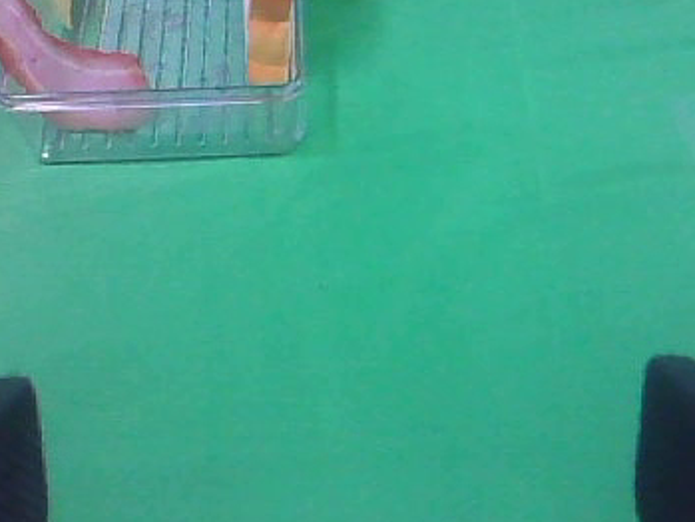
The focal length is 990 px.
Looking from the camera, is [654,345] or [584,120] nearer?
[654,345]

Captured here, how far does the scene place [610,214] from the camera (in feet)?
1.434

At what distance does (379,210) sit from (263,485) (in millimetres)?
132

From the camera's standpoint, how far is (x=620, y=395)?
1.272 feet

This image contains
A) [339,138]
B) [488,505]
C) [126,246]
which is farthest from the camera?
[339,138]

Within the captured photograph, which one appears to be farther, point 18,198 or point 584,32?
point 584,32

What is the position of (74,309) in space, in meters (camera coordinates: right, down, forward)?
(-0.111, 0.020, 0.407)

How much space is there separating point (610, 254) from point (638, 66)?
0.386ft

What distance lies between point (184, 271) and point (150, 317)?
2.5cm

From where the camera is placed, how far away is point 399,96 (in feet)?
1.566

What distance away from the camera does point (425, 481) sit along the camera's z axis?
368 mm

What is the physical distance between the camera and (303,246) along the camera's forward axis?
0.426 meters

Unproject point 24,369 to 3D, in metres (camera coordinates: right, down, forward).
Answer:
(-0.126, 0.042, 0.392)

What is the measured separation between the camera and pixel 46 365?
15.46 inches

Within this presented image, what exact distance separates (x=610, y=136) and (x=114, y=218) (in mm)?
230

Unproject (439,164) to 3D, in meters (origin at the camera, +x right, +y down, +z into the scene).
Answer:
(0.042, -0.044, 0.453)

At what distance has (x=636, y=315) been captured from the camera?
0.408 m

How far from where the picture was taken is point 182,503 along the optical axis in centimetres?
36.3

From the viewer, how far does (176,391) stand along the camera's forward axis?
38.7cm

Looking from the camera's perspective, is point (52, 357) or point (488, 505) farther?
point (52, 357)

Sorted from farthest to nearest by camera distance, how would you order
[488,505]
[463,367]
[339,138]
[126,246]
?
[339,138] → [126,246] → [463,367] → [488,505]

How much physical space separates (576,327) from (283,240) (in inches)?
4.97

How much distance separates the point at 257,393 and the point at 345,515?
0.189 ft
